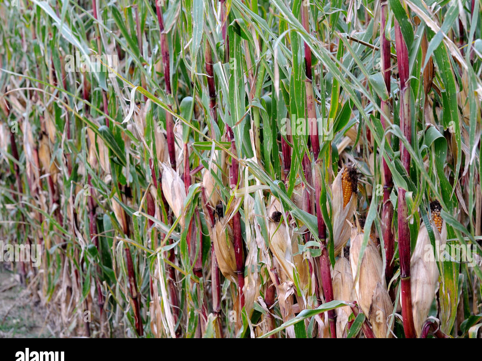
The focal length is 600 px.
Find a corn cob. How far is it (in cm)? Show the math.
Pixel: (426, 266)
Edges: (418, 331), (435, 200)
Size in pixels = √((435 - 418)² + (331 - 200)²) = 132 px
Physical size ≈ 24.7 cm
Distance from the camera = focal length × physical size / size in pixels = 600 × 24.7 / 132 = 112.3 cm
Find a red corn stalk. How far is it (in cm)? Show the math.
Pixel: (319, 181)
Edges: (304, 4), (334, 337)
Size in pixels = √((334 - 304)² + (337 - 4)²) = 334 px
Physical size ≈ 67.6 cm
Distance from the camera = focal length × physical size / size in pixels = 600 × 67.6 / 334 = 121.4 cm
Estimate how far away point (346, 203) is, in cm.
124.7
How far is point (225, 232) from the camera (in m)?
1.385
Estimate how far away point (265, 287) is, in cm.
140.7
